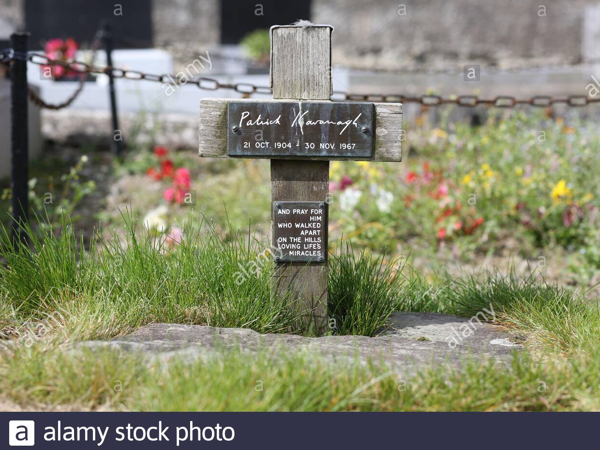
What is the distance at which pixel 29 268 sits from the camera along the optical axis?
3.14 meters

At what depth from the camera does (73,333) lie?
276cm

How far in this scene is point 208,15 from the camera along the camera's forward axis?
11.4 meters

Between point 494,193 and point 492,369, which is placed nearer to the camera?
point 492,369

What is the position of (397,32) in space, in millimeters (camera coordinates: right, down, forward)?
(1673, -3283, 11740)

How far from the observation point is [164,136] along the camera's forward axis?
321 inches

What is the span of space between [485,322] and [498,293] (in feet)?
0.59

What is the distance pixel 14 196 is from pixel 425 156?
4538mm

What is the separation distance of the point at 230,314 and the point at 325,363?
0.68m

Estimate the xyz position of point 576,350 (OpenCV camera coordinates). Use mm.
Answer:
(1138, 518, 2837)

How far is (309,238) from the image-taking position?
315 centimetres

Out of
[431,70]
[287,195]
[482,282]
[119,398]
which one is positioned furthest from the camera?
[431,70]

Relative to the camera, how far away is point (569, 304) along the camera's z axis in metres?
3.33

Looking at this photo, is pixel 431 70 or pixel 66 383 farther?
pixel 431 70

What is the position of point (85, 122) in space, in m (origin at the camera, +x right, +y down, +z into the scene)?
(-2.65, -1.26, 8.51)

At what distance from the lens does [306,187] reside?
3127 mm

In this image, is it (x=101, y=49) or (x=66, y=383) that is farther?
(x=101, y=49)

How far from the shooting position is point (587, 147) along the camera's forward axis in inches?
235

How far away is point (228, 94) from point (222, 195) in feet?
6.79

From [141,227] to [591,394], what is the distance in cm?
420

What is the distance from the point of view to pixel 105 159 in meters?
7.98

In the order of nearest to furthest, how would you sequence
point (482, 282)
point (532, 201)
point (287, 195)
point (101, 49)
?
1. point (287, 195)
2. point (482, 282)
3. point (532, 201)
4. point (101, 49)

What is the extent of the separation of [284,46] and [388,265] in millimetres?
1284
